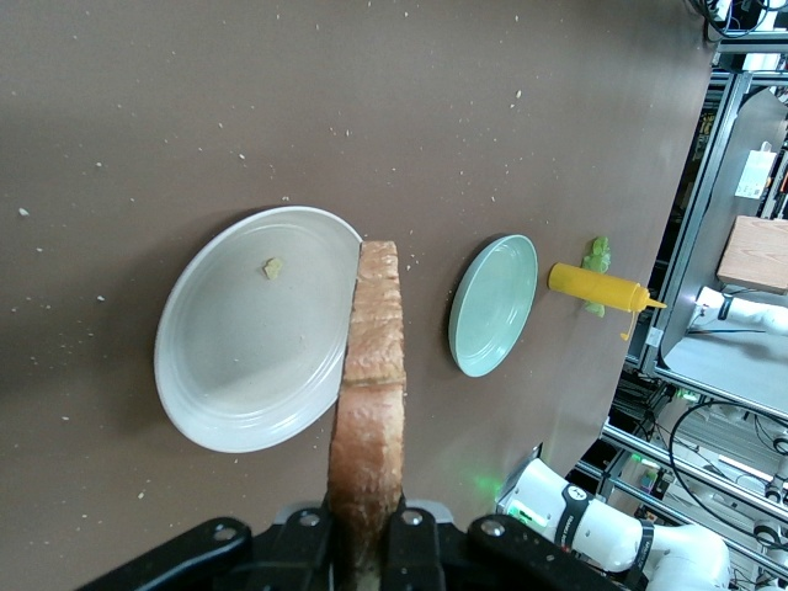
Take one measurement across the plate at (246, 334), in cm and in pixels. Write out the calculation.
Real span ≈ 19.0 cm
Opposite edges: (233, 451), (270, 209)
Span in pixels = √((270 − 233)² + (451 − 209)²) = 245 px
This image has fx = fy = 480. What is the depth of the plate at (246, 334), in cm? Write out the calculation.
Distance = focal length × real span ÷ span in pixels = 480 × 19.0 ÷ 245 = 37.2 cm
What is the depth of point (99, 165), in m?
0.263
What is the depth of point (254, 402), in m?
0.392
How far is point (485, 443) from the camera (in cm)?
83.4
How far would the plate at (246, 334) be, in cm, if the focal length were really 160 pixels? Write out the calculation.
Distance = focal length × real span ÷ span in pixels = 160 × 19.0 ÷ 245 = 12.4 cm
